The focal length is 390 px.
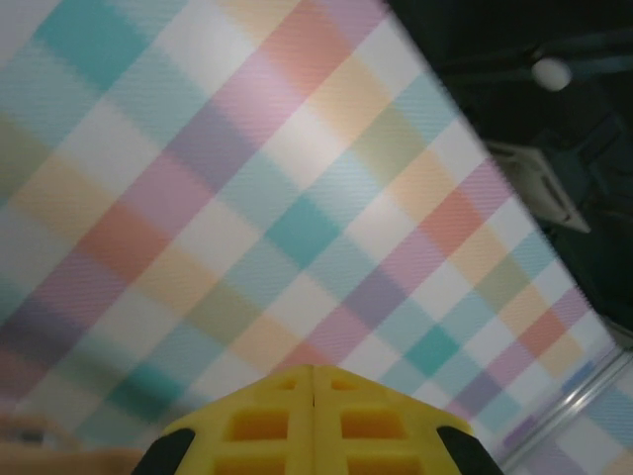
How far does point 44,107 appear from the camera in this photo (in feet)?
1.427

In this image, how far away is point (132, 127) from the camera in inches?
18.25

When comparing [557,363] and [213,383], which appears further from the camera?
[557,363]

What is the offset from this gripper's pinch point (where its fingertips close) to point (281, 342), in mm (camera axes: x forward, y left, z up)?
(527, 48, -131)

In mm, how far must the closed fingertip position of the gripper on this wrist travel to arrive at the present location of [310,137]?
460

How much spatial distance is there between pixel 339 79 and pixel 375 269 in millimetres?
287

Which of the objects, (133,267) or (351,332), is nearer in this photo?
(133,267)

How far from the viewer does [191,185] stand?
0.504 m

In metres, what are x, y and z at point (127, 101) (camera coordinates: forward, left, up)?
(0.453, 0.216, 0.161)

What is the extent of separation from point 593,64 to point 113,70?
2.963m

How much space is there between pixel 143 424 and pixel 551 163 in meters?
3.177

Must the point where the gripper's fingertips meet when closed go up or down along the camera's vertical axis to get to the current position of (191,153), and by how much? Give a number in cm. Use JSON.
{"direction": "up", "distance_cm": 14.3}

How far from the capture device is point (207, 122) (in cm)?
48.2

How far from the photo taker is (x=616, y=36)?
2370mm

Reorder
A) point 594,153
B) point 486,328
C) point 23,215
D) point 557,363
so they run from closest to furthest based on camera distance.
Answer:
point 23,215 → point 486,328 → point 557,363 → point 594,153

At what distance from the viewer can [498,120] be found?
10.558 feet

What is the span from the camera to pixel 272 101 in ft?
1.614

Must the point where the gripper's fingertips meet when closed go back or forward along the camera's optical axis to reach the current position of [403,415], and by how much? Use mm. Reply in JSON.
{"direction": "back", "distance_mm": 24}

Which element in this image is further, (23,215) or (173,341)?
(173,341)

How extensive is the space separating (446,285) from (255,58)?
465 millimetres

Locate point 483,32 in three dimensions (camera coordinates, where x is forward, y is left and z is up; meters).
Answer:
(3.017, -1.353, 1.622)

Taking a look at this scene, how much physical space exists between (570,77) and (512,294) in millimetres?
2409

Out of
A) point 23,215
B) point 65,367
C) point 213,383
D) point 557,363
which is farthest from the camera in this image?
point 557,363

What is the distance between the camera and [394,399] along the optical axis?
0.072 m

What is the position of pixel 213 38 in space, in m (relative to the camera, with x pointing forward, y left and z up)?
(0.451, 0.114, 0.235)

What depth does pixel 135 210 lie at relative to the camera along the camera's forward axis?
0.497 meters

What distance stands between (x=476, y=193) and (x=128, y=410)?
0.641 m
